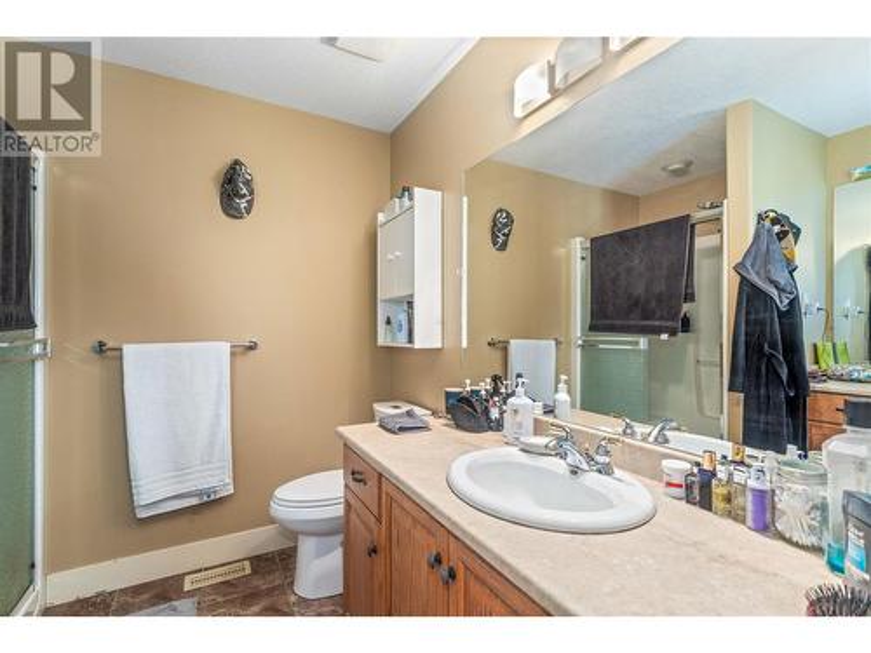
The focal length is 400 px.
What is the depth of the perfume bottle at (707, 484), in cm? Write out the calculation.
Edges: (708, 450), (703, 508)
Actual size ≈ 12.9 cm
Size in pixels = √((708 - 703)² + (508 - 450)²) = 58 px
Distance from the camera = focal length · actual size / size in pixels = 400 · 12.9 / 58 = 89.0 cm
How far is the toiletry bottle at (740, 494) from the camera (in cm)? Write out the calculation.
Edges: (740, 464), (738, 521)
Actual size ≈ 11.7 cm
Size in pixels = √((740 - 738)² + (521 - 464)²) = 57 px
Distance from the camera = focal length · actual size / size in pixels = 400 · 11.7 / 57 = 82.1 cm
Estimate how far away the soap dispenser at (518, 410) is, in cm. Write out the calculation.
Edges: (519, 381), (517, 442)
Actual size ≈ 20.9 cm
Size in pixels = √((519 - 517)² + (442 - 381)²) = 61 px
Distance from the camera = focal length · actual size / size in pixels = 400 · 20.9 / 61 = 137.0 cm
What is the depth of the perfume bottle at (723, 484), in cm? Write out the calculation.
Edges: (722, 458), (721, 516)
Actual size ≈ 12.1 cm
Size in pixels = √((722 - 721)² + (516 - 458)²) = 58 px
Distance from the camera = focal length · actual size / size in pixels = 400 · 12.1 / 58 = 83.4 cm
